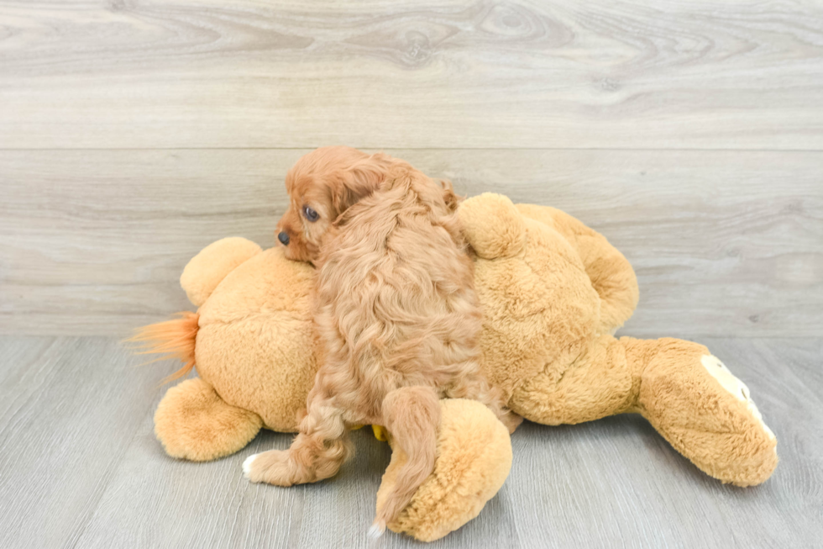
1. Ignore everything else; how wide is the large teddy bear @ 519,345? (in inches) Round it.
Approximately 12 inches
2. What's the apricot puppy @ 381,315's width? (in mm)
Approximately 130 millimetres
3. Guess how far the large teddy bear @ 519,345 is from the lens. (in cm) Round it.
Approximately 62 centimetres
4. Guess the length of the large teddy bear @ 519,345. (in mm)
Approximately 536 millimetres
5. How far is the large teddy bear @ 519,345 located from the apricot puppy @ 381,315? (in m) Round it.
Approximately 0.14 metres
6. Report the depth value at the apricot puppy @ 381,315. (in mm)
Approximately 553 millimetres
